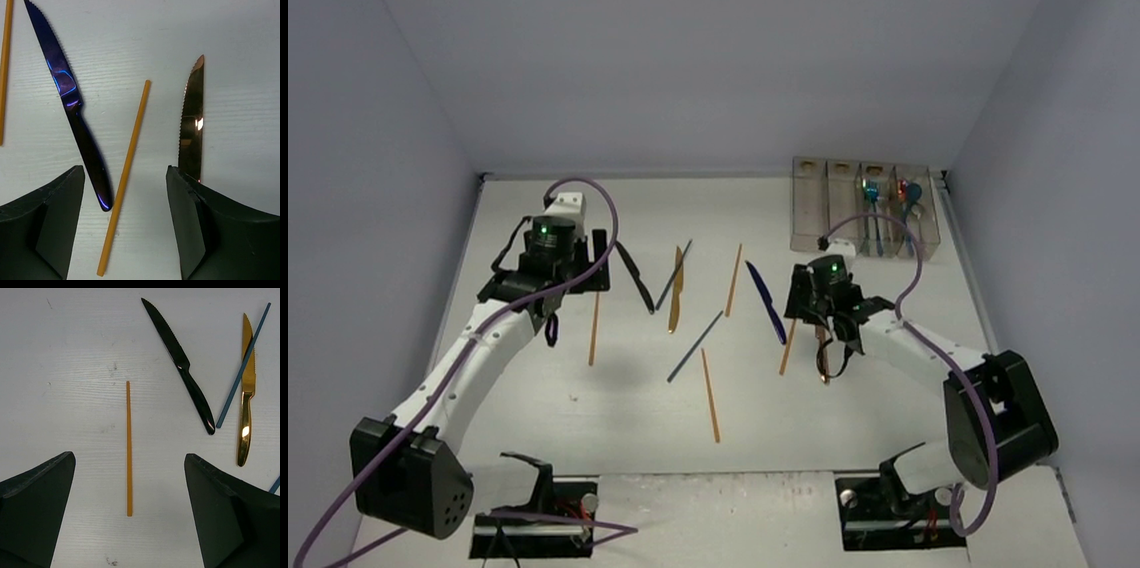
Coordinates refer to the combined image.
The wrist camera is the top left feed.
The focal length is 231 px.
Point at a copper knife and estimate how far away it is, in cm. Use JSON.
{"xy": [193, 122], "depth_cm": 19.3}
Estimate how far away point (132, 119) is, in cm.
20.5
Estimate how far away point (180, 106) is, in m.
0.196
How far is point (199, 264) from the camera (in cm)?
8.1
